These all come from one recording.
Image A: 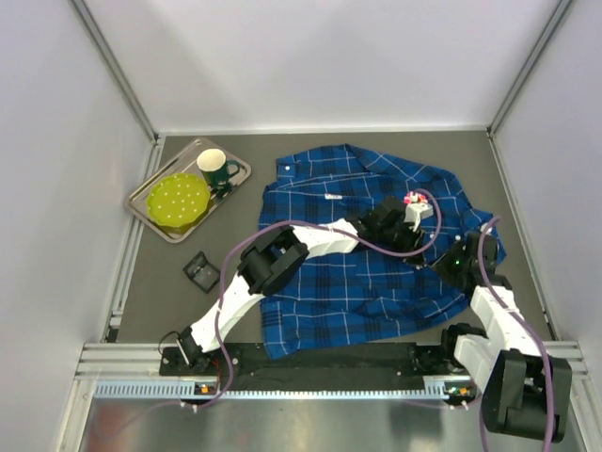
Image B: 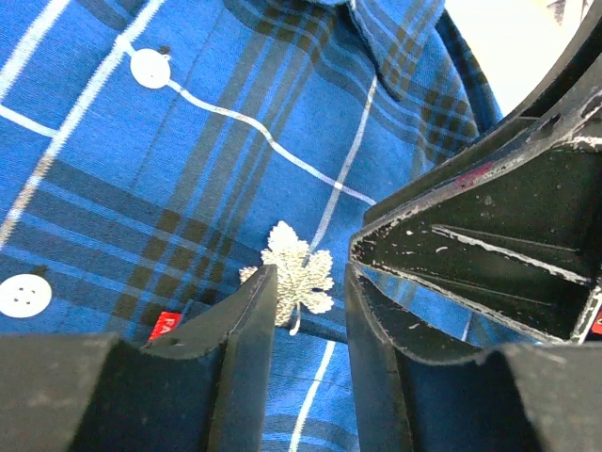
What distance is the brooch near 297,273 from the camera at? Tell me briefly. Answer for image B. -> 6 inches from the camera.
